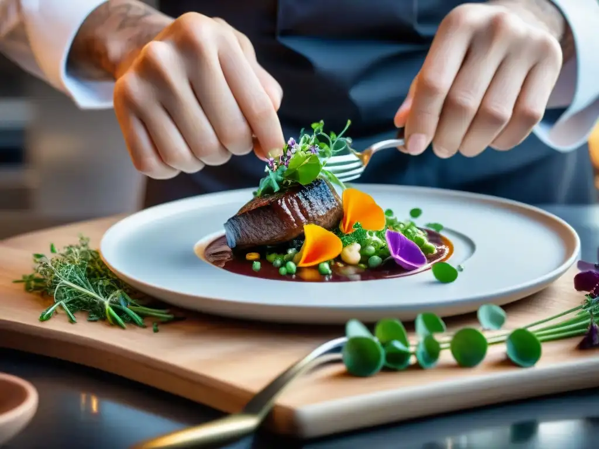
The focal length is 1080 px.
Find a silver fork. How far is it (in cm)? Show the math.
Pixel: (360, 158)
Edges: (332, 173), (403, 135)
Span in the image = sqrt((403 - 332)^2 + (173 - 135)^2) = 81 px
True span ≈ 5.4 cm
Depth = focal length * true span / span in the image = 1080 * 5.4 / 81 = 72.0 cm
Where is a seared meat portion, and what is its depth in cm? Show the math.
Pixel: (283, 215)
Edges: (226, 234), (340, 198)
Span in the image = sqrt((340 - 226)^2 + (234 - 198)^2) = 120 px
True span ≈ 7.2 cm
Depth = focal length * true span / span in the image = 1080 * 7.2 / 120 = 64.8 cm
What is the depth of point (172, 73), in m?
0.647
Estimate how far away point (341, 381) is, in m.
0.495
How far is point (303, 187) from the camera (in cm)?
65.8
